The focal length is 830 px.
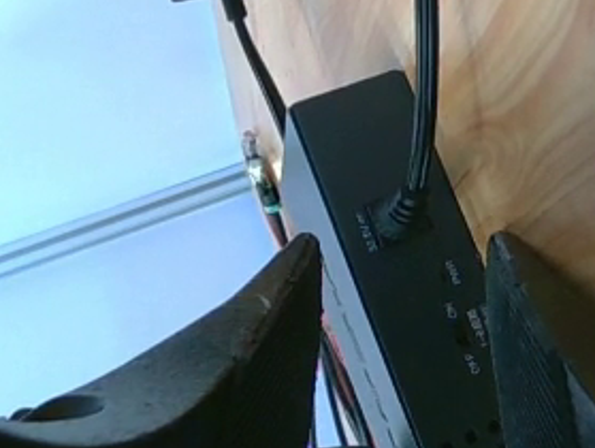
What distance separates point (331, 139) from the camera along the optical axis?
0.164 m

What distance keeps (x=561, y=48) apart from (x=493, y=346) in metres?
0.054

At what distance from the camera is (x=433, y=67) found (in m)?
0.128

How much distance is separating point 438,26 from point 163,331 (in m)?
0.924

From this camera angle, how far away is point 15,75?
639 millimetres

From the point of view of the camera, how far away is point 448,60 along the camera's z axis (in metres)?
0.138

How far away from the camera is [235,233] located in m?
1.043

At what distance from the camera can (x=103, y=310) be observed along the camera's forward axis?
1025 mm

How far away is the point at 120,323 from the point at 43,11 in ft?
1.708

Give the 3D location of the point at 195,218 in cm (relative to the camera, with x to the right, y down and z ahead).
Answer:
(-12.3, -0.8, 104.8)

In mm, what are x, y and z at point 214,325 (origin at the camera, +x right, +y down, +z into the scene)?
(-10, 12, 104)

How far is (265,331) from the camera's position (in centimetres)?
10.0

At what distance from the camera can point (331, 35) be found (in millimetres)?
227

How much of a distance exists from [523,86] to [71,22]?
0.532 meters

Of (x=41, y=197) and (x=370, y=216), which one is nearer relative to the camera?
(x=370, y=216)

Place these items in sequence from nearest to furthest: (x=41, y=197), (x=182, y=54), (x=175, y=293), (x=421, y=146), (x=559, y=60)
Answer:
(x=559, y=60) < (x=421, y=146) < (x=182, y=54) < (x=41, y=197) < (x=175, y=293)

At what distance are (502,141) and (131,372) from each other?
67 millimetres

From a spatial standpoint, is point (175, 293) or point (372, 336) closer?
point (372, 336)

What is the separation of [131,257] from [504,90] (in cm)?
95.0

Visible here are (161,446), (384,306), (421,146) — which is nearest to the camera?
(161,446)

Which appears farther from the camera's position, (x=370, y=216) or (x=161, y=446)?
(x=370, y=216)

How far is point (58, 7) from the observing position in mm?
569

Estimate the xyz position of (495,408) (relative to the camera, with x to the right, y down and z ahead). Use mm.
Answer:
(38, 35, 159)
